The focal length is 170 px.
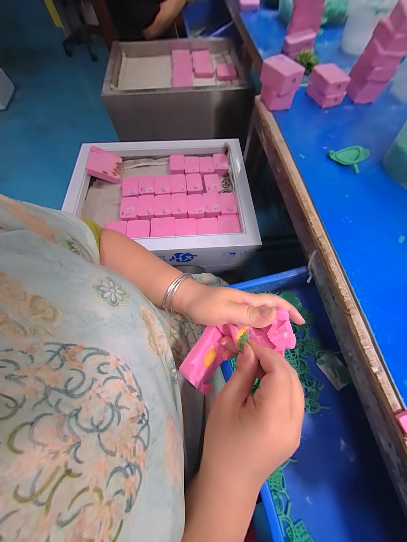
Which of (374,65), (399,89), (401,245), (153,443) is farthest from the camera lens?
(399,89)

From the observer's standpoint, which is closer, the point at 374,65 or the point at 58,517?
the point at 58,517

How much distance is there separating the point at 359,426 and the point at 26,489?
15.55 inches

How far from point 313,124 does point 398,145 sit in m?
0.147

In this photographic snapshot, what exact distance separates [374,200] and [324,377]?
298 millimetres

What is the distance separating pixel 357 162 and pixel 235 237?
241mm

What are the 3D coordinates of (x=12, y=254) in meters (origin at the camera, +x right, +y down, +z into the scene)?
(-0.139, -0.012, 0.125)

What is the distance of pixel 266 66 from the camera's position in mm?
319

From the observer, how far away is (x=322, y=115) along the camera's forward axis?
34.8 centimetres

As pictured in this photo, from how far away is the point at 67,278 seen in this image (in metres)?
0.142

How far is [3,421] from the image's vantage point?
0.096 m

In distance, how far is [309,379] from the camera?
291mm

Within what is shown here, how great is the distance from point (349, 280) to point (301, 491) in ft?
1.024

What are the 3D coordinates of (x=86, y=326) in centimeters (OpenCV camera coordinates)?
(-9.4, 4.5, 13.7)

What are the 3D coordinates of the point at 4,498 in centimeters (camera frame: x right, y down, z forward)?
(-10.5, 12.0, 9.0)

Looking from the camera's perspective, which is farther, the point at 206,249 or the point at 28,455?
the point at 206,249

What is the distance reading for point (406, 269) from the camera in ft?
0.723

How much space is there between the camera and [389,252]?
9.07 inches

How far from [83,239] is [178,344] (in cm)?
18.7

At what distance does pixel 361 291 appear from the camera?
21.0 centimetres

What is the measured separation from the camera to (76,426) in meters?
0.114

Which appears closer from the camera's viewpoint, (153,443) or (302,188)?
(153,443)

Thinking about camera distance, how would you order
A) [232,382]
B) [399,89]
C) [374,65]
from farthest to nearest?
[399,89] > [374,65] > [232,382]
